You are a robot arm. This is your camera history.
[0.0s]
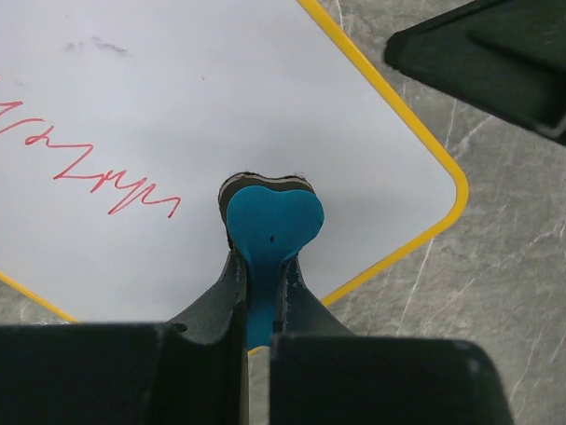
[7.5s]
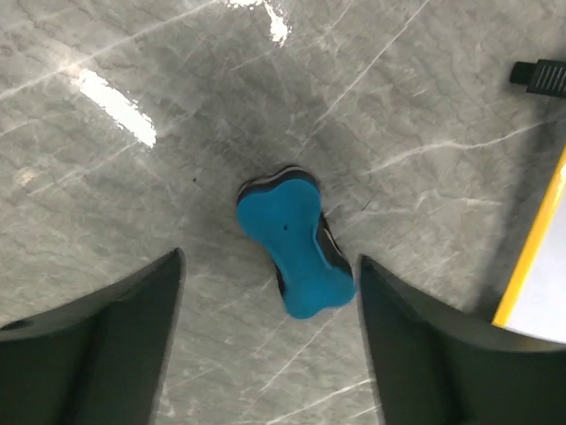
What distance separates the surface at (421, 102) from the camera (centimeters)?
The z-distance from the camera to the surface at (421, 102) is 16.4 cm.
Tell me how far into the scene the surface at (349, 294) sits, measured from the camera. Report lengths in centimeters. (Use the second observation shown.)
The surface at (349, 294) appears at a camera distance of 17.7 cm.
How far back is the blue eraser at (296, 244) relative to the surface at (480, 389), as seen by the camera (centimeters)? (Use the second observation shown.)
The additional distance from the camera to the blue eraser at (296, 244), beyond the surface at (480, 389), is 10.6 cm.
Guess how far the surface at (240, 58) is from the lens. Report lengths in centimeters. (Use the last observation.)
Along the camera's viewing axis, the surface at (240, 58) is 14.7 cm out.
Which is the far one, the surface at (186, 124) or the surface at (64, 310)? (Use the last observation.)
Measured from the camera, the farther of the surface at (186, 124) and the surface at (64, 310) is the surface at (186, 124).
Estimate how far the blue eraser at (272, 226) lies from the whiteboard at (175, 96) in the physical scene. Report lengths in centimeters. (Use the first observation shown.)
The whiteboard at (175, 96) and the blue eraser at (272, 226) sit about 10.3 cm from each other.
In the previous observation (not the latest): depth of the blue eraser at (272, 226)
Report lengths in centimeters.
The estimated depth of the blue eraser at (272, 226) from the camera is 12.7 cm.
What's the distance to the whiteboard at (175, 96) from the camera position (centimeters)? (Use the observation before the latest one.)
The camera sees the whiteboard at (175, 96) at a depth of 18.8 cm.
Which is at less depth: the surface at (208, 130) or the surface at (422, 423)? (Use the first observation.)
Comparing the surface at (208, 130) with the surface at (422, 423), the nearer to the camera is the surface at (422, 423).
